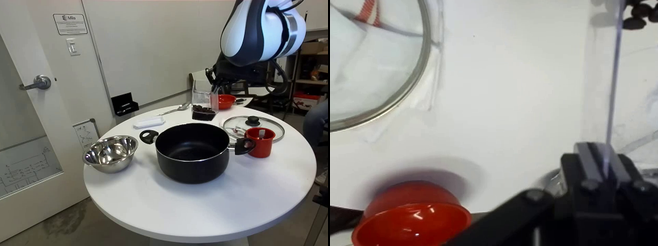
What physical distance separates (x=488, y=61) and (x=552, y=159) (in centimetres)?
26.6

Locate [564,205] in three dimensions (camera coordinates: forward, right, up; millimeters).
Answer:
(123, 23, -27)

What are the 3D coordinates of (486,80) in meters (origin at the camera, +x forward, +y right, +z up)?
(0.431, -0.008, 0.048)

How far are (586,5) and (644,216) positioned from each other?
1.013ft

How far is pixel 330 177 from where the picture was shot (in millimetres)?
501

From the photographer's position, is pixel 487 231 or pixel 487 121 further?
pixel 487 121

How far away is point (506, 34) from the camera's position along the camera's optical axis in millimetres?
386

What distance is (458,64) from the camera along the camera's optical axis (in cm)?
40.2

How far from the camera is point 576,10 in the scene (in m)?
0.381

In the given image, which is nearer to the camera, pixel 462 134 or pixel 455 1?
pixel 455 1

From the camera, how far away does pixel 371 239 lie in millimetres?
576

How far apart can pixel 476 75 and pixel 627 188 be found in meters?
0.311

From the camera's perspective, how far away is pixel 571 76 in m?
0.463

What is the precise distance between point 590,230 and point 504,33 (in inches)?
12.24

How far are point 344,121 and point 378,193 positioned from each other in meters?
0.187

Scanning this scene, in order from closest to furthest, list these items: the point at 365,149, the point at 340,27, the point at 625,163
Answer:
the point at 625,163
the point at 340,27
the point at 365,149

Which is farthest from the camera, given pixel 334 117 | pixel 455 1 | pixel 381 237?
pixel 381 237

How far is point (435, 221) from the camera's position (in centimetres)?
60.9

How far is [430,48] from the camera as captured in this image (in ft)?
1.198

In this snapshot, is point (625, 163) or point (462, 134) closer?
point (625, 163)

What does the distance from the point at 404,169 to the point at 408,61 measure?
0.677 ft

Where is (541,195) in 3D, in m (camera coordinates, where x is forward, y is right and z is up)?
(0.118, 0.015, -0.023)

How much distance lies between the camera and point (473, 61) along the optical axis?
0.404 m
